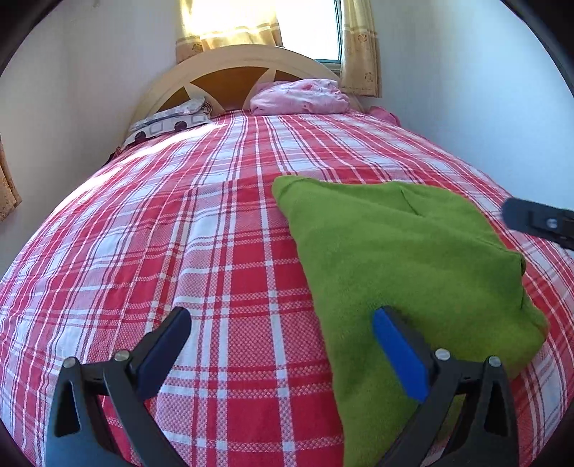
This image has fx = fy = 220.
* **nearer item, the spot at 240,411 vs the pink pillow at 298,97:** the spot at 240,411
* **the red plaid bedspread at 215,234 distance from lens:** 25.7 cm
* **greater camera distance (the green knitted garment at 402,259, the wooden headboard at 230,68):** the wooden headboard
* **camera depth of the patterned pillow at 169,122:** 105.1 cm
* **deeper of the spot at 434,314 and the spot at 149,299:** the spot at 149,299
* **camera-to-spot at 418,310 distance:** 10.7 cm
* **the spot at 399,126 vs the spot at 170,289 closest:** the spot at 170,289
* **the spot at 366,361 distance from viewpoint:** 10.3 cm
